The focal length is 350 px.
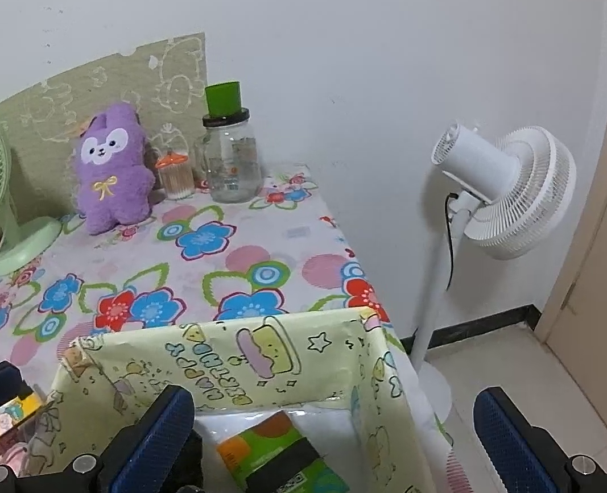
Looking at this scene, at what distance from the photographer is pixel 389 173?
0.74 meters

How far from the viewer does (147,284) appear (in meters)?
0.39

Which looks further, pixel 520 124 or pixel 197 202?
pixel 520 124

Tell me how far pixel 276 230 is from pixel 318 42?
1.226 ft

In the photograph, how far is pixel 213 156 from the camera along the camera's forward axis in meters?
0.51

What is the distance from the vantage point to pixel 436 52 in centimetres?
60.3

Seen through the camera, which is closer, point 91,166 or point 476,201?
point 91,166

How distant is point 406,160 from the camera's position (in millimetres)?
730

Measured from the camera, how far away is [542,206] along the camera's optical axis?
19.08 inches

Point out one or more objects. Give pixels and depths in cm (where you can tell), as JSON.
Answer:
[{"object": "white floor fan", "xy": [506, 186], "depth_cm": 56.9}, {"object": "box", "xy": [232, 363], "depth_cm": 20.2}, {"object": "tissue pack", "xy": [284, 471], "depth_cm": 17.3}, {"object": "glass jar", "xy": [227, 158]}, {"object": "small orange-lidded pot", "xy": [173, 175], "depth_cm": 56.6}, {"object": "floral table", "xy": [198, 266], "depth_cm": 41.4}]

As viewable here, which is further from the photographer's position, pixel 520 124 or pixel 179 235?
pixel 520 124

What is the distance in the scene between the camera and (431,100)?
0.66 m

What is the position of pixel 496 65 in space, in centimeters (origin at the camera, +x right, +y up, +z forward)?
(41.7, 42.6, 62.6)

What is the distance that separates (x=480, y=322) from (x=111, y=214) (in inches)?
47.38

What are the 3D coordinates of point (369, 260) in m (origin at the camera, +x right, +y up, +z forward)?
(0.162, -0.033, 0.855)

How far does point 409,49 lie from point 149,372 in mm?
687

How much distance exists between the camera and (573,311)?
941 mm

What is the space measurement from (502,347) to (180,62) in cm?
134.2
